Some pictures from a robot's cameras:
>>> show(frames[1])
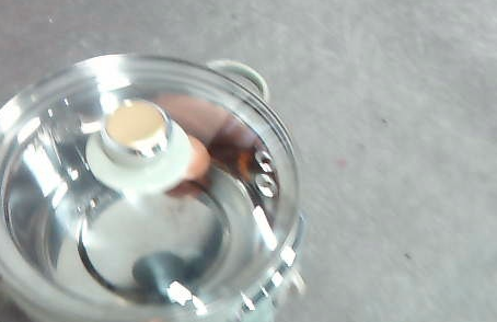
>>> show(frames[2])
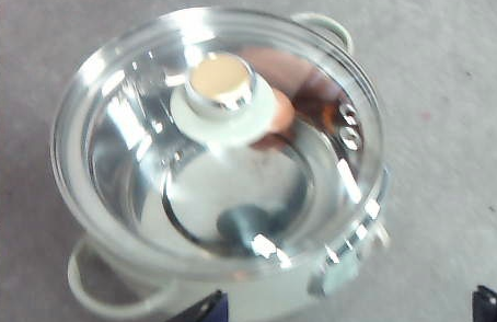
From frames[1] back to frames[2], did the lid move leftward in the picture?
no
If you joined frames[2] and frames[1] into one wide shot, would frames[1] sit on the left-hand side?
no
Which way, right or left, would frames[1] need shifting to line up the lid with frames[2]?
right
